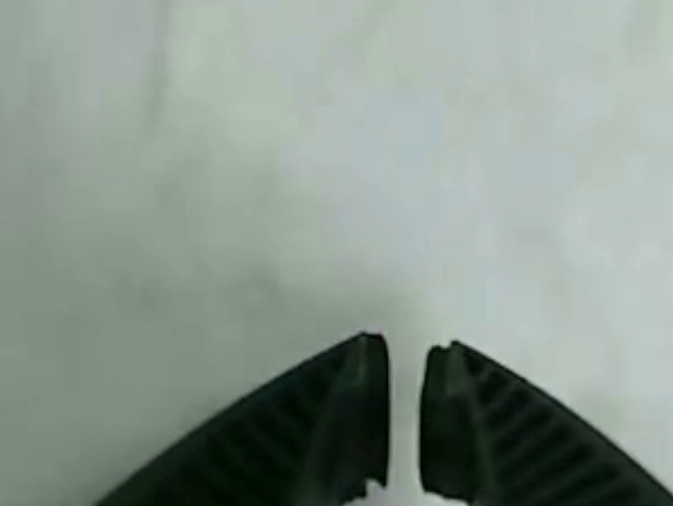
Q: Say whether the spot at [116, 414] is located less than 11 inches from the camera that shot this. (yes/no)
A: Yes.
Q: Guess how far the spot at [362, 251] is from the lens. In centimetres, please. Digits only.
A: 13.5
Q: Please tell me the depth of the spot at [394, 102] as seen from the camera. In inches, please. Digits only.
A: 5.4
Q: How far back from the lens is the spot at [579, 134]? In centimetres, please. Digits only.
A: 13.7
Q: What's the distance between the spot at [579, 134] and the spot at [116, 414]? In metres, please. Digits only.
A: 0.071
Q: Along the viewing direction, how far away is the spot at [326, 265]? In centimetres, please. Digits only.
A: 13.5
